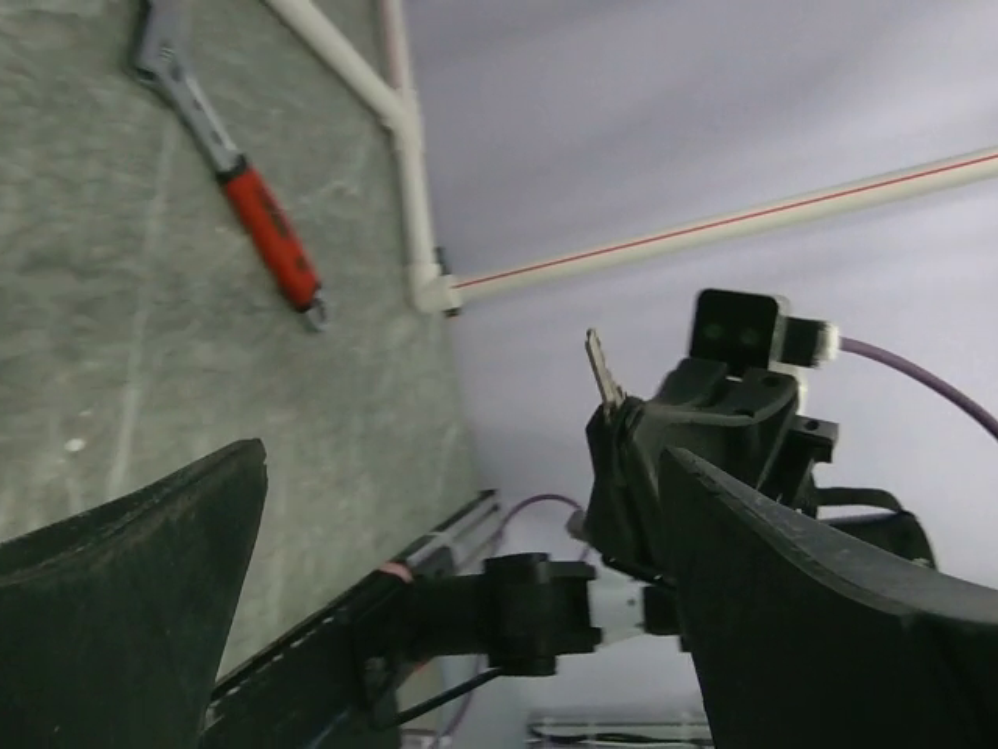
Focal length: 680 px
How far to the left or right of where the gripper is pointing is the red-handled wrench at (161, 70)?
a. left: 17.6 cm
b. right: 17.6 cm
a
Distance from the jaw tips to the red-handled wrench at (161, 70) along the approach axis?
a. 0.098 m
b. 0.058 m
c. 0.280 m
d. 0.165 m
c
